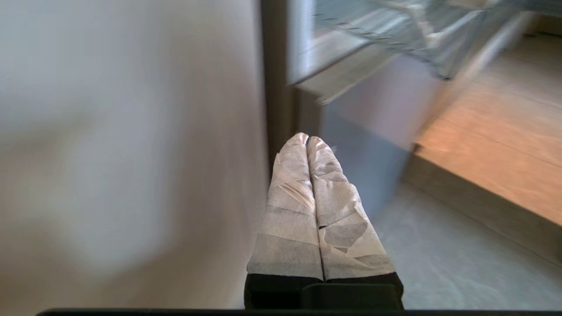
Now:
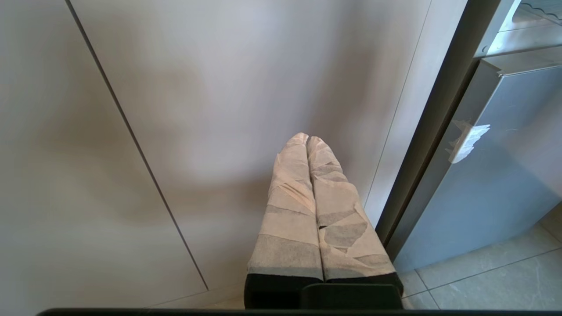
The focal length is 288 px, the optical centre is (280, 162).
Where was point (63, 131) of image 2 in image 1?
out of view
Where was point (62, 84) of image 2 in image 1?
out of view
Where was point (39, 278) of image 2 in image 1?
out of view
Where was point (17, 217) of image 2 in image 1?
out of view
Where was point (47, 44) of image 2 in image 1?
out of view
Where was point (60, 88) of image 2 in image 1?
out of view
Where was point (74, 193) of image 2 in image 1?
out of view
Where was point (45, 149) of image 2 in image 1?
out of view
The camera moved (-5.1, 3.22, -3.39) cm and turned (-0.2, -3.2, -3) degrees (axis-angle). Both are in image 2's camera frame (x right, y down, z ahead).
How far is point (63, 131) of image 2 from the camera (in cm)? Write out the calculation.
Match in image 1: out of view, so can't triangulate
Estimated depth ≈ 37.8 cm
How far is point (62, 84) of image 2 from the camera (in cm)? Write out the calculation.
Match in image 1: out of view, so can't triangulate
Estimated depth ≈ 33.7 cm
